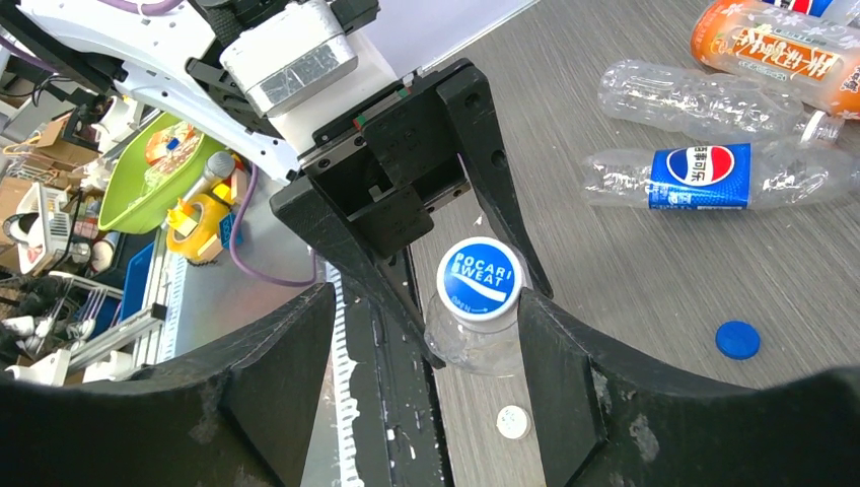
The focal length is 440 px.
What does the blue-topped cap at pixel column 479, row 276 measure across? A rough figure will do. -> 3 centimeters.
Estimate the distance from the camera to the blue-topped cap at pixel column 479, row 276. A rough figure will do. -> 15 centimeters.
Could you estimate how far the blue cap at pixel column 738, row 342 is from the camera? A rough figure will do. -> 35 centimeters.
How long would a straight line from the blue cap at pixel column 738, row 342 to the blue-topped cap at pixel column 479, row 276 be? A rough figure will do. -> 32 centimeters.
